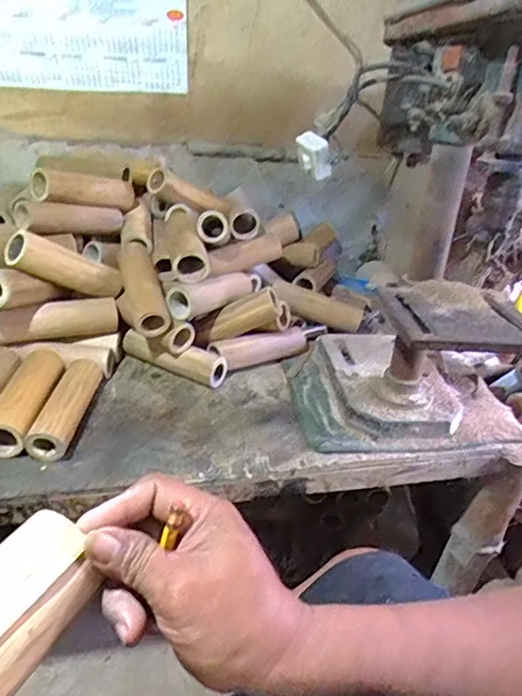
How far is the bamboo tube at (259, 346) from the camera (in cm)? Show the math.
Edge pixels: (212, 350), (303, 330)
Physical size ~ 16.4 cm
Size in pixels = sqrt((303 - 212)**2 + (350 - 330)**2) = 93 px
Focal length ~ 540 px
Depth = focal length * physical size / size in pixels = 540 * 16.4 / 93 = 95.2 cm
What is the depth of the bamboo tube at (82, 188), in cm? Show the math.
Edge pixels: (30, 184), (135, 197)
Physical size ~ 18.1 cm
Size in pixels = sqrt((135 - 30)**2 + (197 - 184)**2) = 106 px
Depth = focal length * physical size / size in pixels = 540 * 18.1 / 106 = 92.2 cm
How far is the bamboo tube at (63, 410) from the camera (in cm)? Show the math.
Edge pixels: (90, 360), (37, 460)
Physical size ~ 16.0 cm
Size in pixels = sqrt((90 - 37)**2 + (460 - 360)**2) = 113 px
Depth = focal length * physical size / size in pixels = 540 * 16.0 / 113 = 76.5 cm
